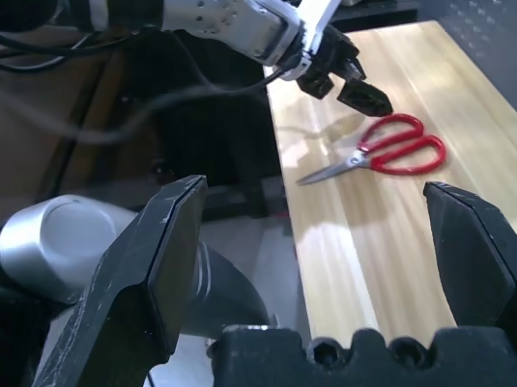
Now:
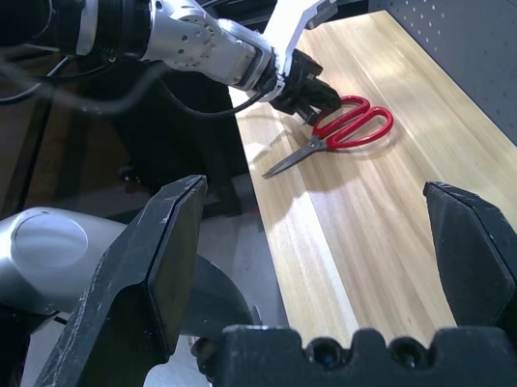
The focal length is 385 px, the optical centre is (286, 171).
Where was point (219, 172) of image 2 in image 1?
[249, 172]
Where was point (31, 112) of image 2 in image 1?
[75, 98]
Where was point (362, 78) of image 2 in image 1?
[408, 90]
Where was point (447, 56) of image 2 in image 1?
[501, 73]
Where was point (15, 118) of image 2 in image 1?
[60, 103]
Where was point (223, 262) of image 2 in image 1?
[246, 263]
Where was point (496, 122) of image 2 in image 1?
out of view
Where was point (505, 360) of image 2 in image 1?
on the gripper
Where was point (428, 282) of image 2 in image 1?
hidden
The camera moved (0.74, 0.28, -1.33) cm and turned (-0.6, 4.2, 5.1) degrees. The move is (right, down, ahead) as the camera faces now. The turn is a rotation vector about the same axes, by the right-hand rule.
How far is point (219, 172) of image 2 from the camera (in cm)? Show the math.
Same point in image 1: (249, 172)
Lens distortion: small
Without the rotation = (249, 172) rotated by (0.6, -4.2, -5.1) degrees = (220, 173)
Shift in x = 220 - 219 = 1 px, too small to triangulate
Depth by eye ≈ 96.2 cm
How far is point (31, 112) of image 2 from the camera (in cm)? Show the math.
Same point in image 1: (75, 98)
Lens distortion: small
Without the rotation = (75, 98) rotated by (0.6, -4.2, -5.1) degrees = (30, 112)
Shift in x = 30 - 31 = -1 px, too small to triangulate
Depth by eye ≈ 146.8 cm
